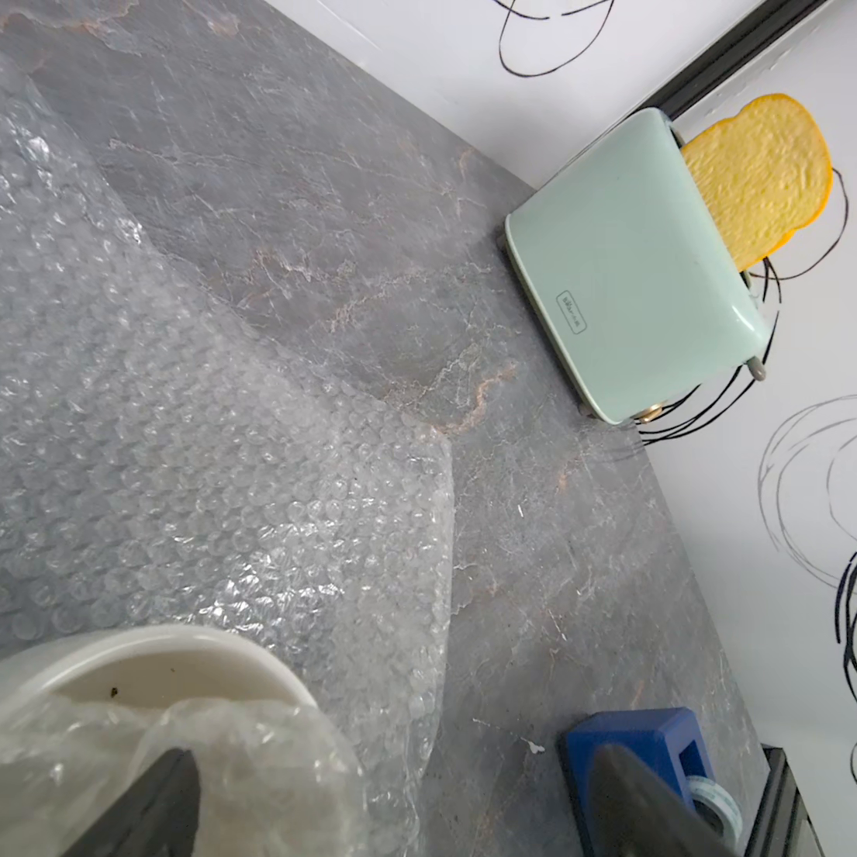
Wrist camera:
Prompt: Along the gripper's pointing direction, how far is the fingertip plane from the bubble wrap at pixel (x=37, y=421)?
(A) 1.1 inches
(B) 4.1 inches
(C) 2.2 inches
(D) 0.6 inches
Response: B

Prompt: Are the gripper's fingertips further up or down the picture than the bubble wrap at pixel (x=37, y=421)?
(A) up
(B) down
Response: B

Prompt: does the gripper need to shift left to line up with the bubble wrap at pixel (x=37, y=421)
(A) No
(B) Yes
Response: B

